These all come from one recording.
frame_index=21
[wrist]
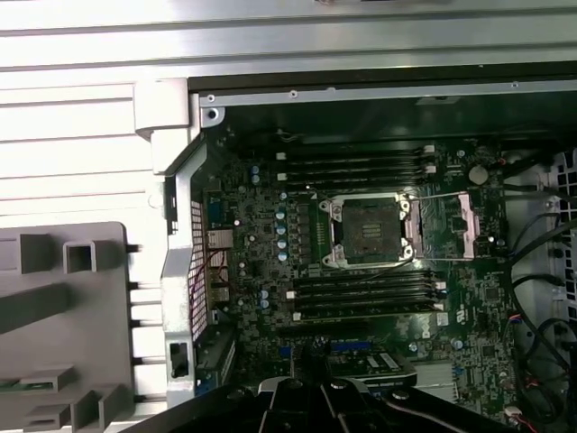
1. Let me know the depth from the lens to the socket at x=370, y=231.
~36.2 centimetres
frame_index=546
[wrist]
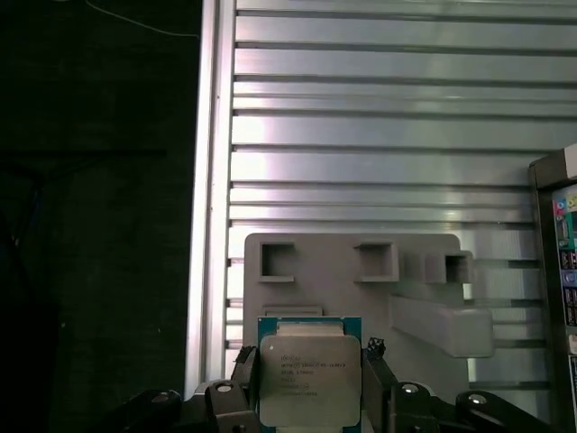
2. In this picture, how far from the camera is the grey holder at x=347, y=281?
~35.2 centimetres
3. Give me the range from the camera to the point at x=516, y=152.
~38.2 centimetres
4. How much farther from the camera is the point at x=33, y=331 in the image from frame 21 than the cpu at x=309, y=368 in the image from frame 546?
21.7 centimetres
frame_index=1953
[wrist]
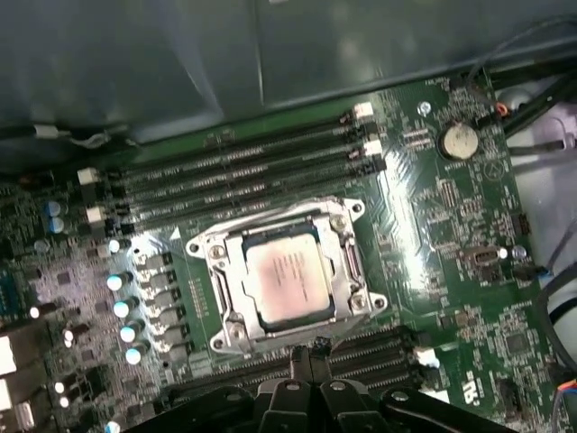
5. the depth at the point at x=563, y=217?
~22.6 centimetres
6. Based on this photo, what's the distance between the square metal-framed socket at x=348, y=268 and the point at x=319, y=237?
~2.4 centimetres
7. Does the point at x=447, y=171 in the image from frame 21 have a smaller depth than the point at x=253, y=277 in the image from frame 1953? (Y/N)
N
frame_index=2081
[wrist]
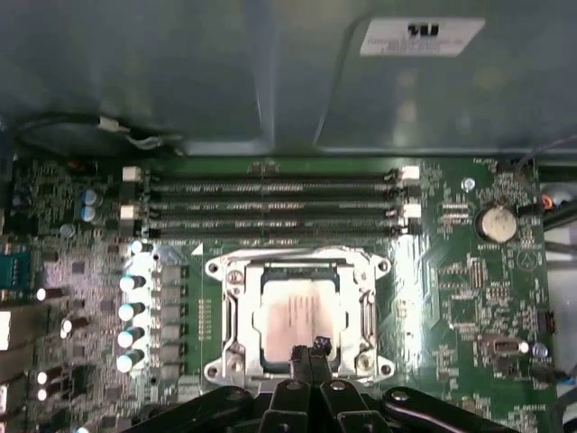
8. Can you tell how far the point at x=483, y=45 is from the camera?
~10.3 centimetres
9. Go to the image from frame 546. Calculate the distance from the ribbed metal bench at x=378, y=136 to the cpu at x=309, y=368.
~29.0 centimetres
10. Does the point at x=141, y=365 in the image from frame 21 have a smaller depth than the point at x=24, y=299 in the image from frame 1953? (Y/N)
N
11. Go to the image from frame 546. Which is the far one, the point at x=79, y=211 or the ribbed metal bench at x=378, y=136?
The point at x=79, y=211
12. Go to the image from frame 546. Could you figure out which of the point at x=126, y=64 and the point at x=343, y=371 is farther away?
The point at x=126, y=64
